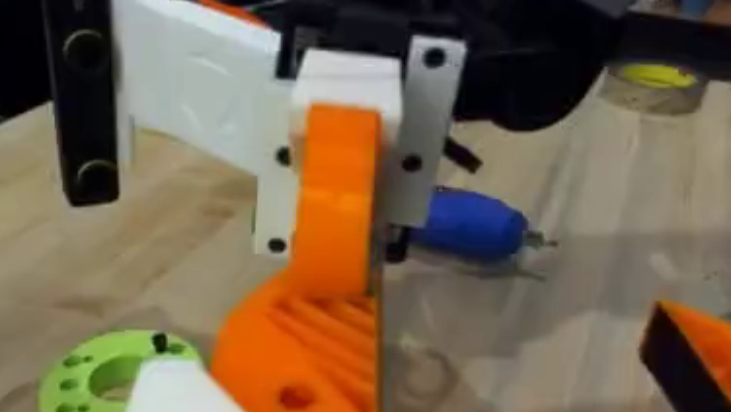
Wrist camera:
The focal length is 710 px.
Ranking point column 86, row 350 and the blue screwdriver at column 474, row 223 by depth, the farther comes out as the blue screwdriver at column 474, row 223.
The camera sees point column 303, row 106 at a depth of 200 mm.
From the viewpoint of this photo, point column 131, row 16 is 310 mm away.
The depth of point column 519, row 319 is 469 mm.
